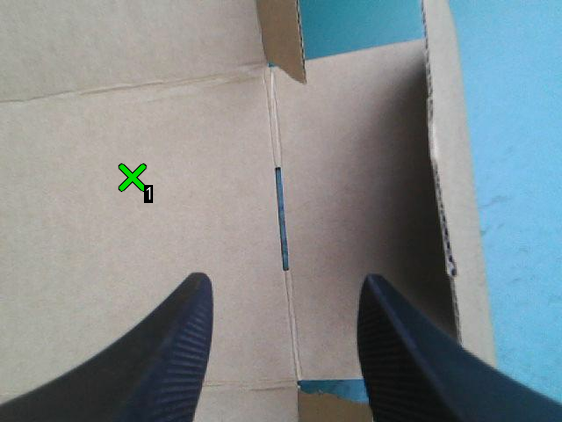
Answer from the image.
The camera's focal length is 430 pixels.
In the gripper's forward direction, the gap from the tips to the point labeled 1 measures 15.1 cm.
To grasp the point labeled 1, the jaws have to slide left.
